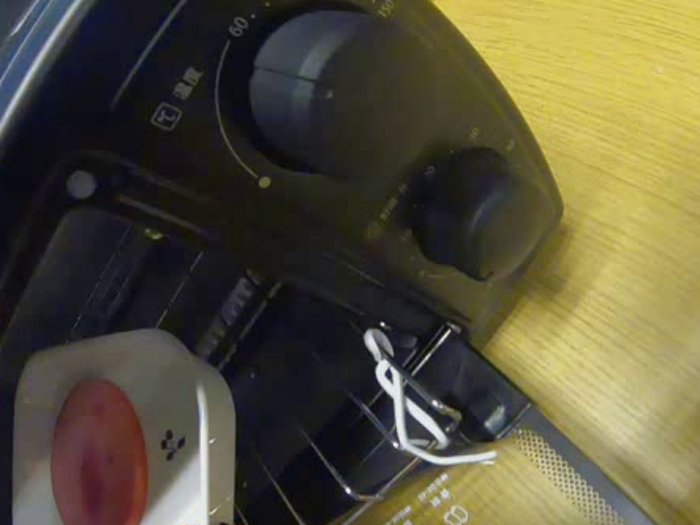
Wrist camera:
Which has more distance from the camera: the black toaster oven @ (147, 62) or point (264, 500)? Point (264, 500) is further away.
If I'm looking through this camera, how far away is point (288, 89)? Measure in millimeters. The camera is 85 mm from point (288, 89).
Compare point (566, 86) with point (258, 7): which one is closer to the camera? The nearer one is point (258, 7).
